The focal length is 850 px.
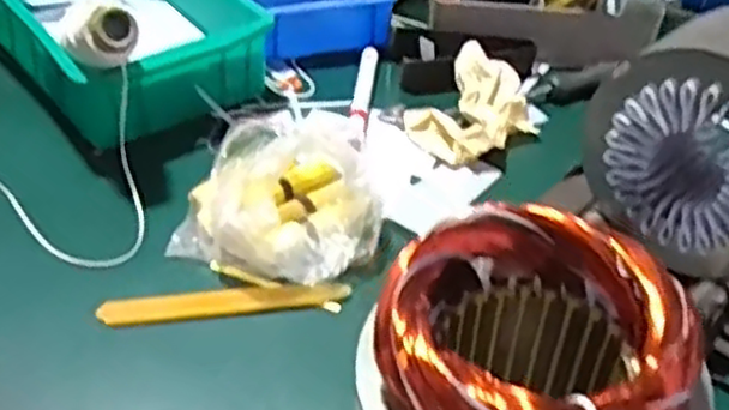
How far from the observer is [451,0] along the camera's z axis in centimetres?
82.3

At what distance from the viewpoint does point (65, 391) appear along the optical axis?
1.716 ft

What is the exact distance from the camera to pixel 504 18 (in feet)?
2.727

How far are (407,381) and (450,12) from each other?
0.562 metres

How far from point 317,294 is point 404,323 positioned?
24.7 centimetres

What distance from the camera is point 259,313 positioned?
0.578 meters

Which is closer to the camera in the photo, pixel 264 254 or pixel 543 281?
pixel 543 281

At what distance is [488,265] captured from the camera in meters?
0.403

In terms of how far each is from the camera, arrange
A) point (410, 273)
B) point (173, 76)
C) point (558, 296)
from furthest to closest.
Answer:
point (173, 76) > point (558, 296) > point (410, 273)

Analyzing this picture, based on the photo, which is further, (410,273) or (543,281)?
(543,281)

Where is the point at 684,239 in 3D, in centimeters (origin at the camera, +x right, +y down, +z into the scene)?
(21.0, 2.3, 55.3)

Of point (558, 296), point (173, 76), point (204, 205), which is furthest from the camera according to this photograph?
point (173, 76)

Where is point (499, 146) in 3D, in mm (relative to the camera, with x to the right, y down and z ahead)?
(113, -47, 712)

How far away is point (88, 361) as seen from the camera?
0.540 metres

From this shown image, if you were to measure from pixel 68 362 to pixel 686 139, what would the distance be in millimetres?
410

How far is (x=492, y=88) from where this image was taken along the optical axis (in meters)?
0.764

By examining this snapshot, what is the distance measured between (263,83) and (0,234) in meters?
0.259

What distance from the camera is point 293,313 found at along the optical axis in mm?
572

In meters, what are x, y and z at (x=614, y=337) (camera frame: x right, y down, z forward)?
(0.115, 0.061, 0.382)

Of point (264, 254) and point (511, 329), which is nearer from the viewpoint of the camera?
point (511, 329)

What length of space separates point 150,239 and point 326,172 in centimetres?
14.4

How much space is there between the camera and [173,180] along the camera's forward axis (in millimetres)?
701

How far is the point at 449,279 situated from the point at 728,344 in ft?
0.859
